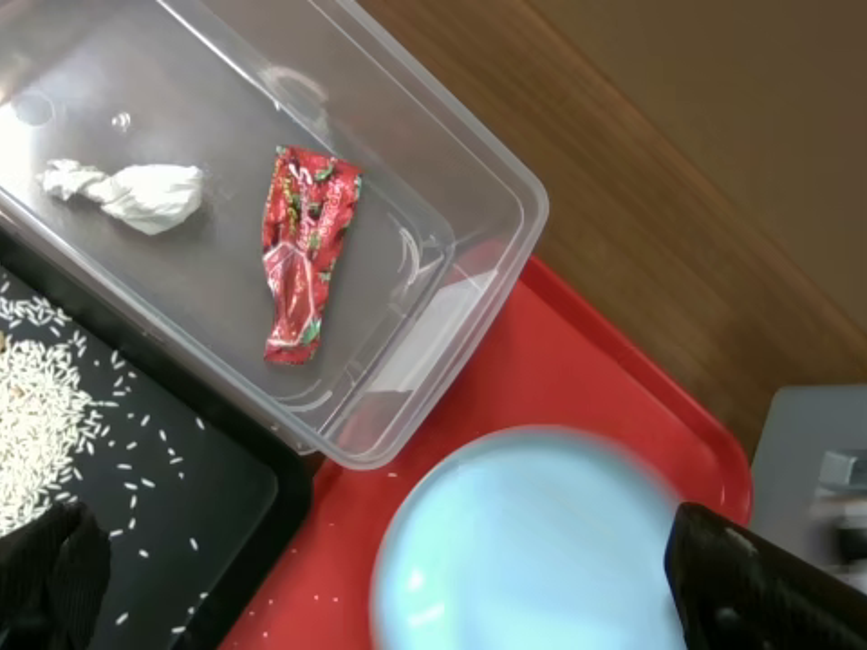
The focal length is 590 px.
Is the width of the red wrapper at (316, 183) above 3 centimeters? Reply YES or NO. YES.
